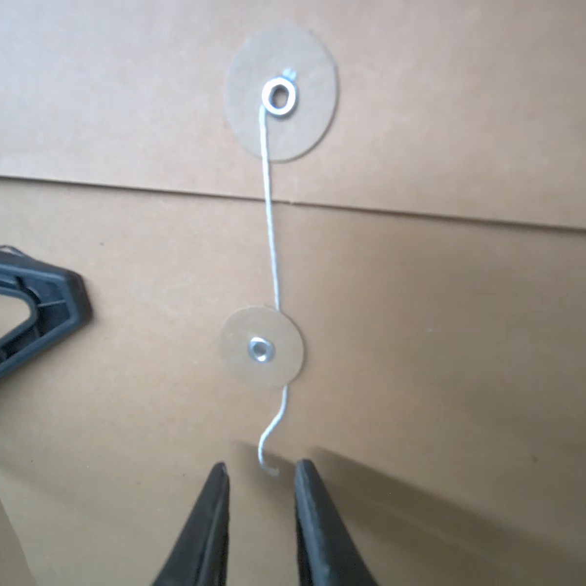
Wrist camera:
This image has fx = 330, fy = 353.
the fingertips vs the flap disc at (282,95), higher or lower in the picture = lower
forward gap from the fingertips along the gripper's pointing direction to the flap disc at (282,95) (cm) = 1.3
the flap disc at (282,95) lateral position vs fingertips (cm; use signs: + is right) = 0.4
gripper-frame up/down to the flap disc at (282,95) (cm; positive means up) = 9.1
